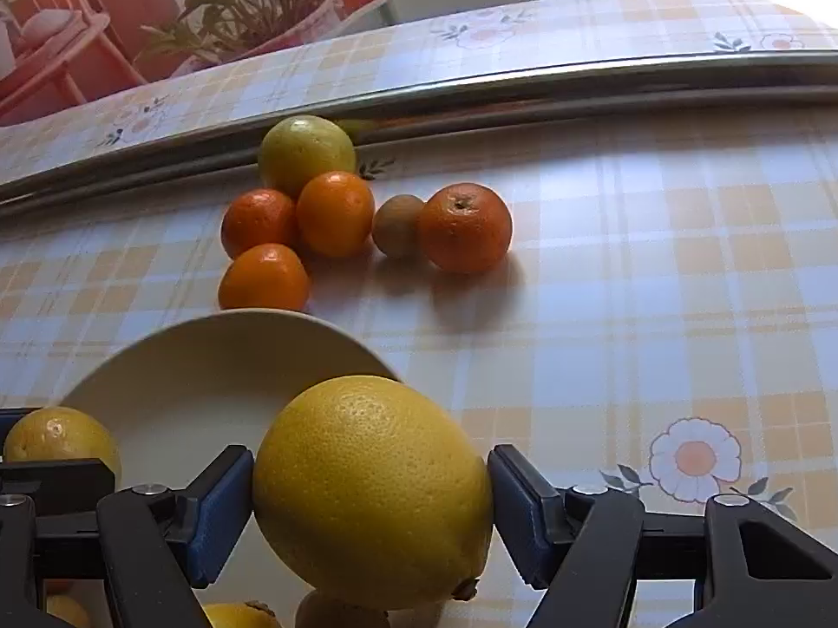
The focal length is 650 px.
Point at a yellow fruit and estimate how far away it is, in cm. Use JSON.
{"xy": [369, 487], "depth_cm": 11.5}
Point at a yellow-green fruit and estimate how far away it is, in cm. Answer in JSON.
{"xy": [302, 149], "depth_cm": 29.4}
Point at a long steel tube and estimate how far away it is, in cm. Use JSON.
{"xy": [219, 149], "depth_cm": 35.7}
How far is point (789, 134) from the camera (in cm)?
24.8
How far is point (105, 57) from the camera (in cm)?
92.7
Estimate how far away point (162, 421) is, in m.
0.259
